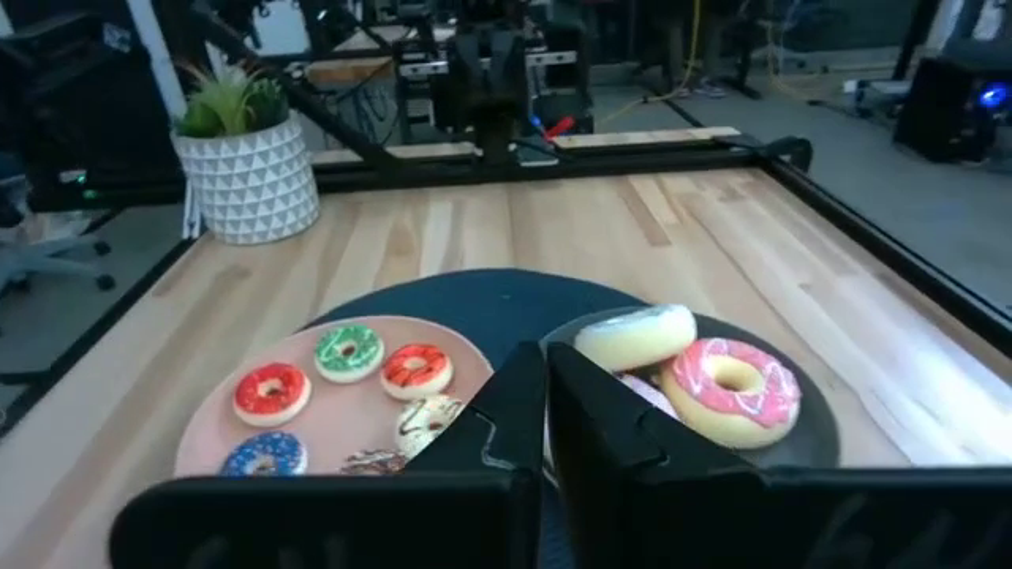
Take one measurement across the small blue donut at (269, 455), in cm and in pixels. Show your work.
Real size ≈ 4.6 cm
Edges: (229, 455), (305, 452)
Size in pixels = √((305 − 229)² + (455 − 452)²) = 76 px
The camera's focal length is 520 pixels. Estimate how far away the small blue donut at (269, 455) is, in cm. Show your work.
Distance = focal length × real size ÷ size in pixels = 520 × 4.6 ÷ 76 = 31.5 cm
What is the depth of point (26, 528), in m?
0.296
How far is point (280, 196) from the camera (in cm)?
56.6
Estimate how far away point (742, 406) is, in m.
0.301
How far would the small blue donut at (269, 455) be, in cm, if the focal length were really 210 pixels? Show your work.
Distance = focal length × real size ÷ size in pixels = 210 × 4.6 ÷ 76 = 12.7 cm
